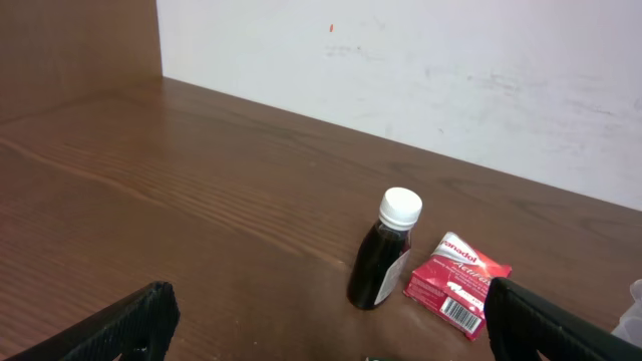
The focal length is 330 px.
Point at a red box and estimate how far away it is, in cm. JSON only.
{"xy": [448, 284], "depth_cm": 28.6}
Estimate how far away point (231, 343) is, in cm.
24.7
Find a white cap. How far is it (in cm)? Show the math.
Pixel: (399, 210)
Edge pixels: (381, 202), (419, 216)
Apparent size = sqrt((419 - 381)^2 + (216 - 202)^2) = 40 px
Actual size ≈ 2.9 cm
Depth = focal length * actual size / apparent size = 330 * 2.9 / 40 = 23.9 cm
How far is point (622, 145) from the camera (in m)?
0.51
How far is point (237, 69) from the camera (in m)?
0.63
